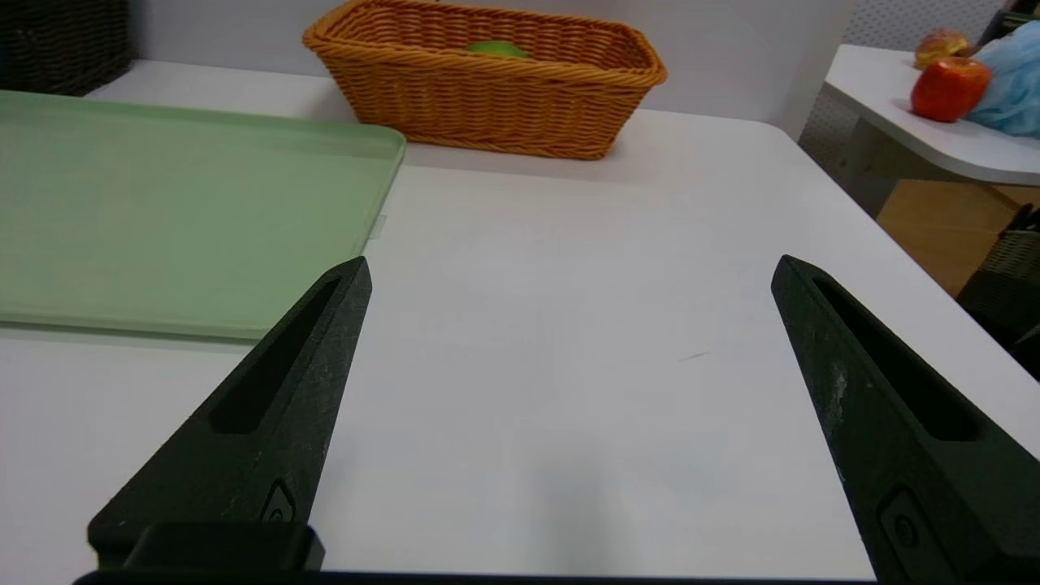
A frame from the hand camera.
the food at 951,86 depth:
0.651 metres.
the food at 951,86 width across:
0.076 metres.
